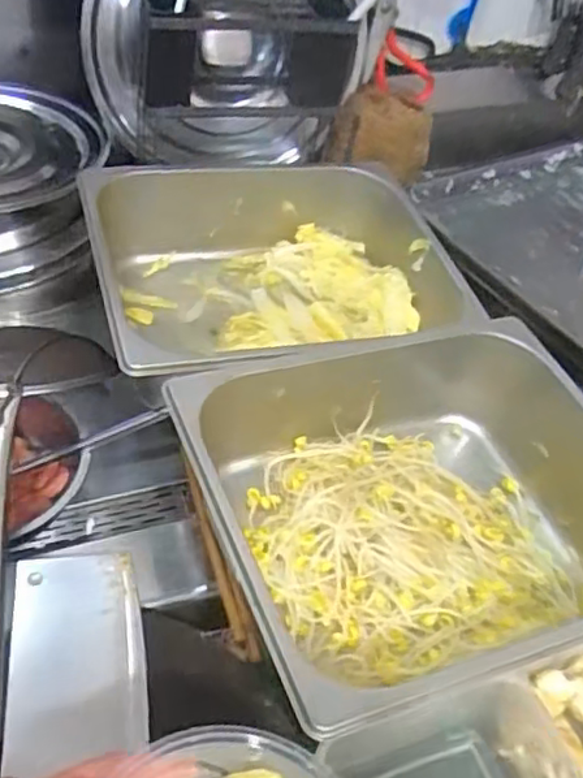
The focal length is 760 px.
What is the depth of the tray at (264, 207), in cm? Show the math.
Endpoints: (103, 305), (443, 247)
Real size ≈ 32.6 cm
Size in pixels = √((443 − 103)² + (305 − 247)²) = 345 px
Distance from the camera = focal length × real size / size in pixels = 760 × 32.6 / 345 = 71.8 cm
